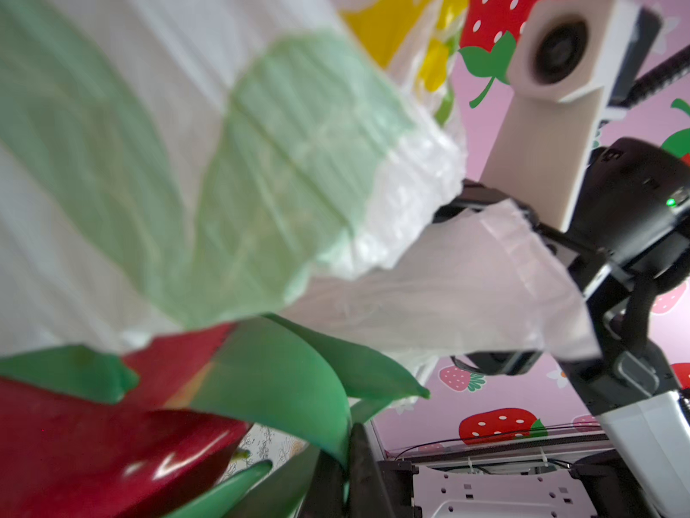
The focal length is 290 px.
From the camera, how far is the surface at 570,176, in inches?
5.0 in, roughly.
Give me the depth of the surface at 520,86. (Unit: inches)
5.0 in from the camera.
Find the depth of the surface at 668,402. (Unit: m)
Maybe 0.195 m.
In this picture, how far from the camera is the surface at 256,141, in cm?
About 4.5 cm.
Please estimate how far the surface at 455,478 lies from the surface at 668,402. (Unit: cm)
Looks like 24.3 cm.
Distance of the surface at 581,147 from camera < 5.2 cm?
no
